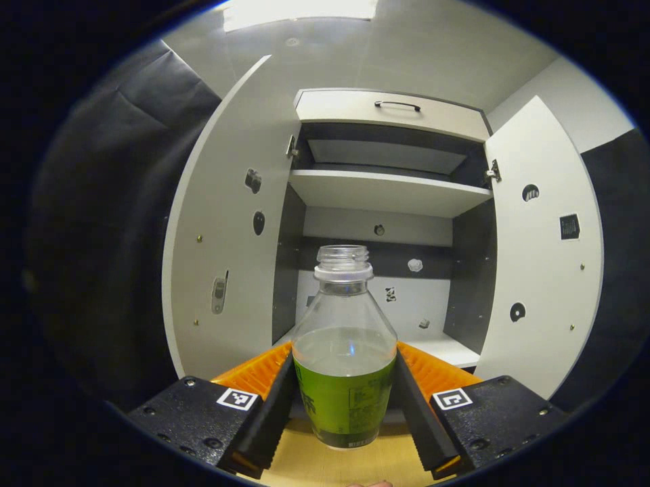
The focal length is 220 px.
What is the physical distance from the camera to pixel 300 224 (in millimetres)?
643

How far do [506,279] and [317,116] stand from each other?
572 mm

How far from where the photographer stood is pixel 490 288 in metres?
0.36

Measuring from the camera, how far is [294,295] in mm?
620

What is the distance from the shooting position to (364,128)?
1.460ft

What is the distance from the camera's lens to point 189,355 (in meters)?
0.15

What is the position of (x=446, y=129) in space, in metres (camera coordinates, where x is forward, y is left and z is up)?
(0.384, -0.277, 0.310)

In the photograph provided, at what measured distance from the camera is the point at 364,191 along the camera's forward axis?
50.6 centimetres

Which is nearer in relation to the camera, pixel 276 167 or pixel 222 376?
pixel 222 376

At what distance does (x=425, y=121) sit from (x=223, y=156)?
0.45m

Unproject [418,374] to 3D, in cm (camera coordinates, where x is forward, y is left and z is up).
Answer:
(8.5, -4.7, -7.8)

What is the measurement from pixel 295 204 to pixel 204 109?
2.217 feet

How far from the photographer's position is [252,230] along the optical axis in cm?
30.2

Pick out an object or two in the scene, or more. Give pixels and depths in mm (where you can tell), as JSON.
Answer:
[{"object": "clear bottle", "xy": [344, 345]}, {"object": "cabinet", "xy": [388, 193], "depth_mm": 500}]

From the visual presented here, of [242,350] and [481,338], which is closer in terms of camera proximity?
[242,350]

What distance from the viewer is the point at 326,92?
1.451 feet

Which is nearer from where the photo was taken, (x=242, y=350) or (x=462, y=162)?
(x=242, y=350)

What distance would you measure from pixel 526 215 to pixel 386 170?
0.50 metres
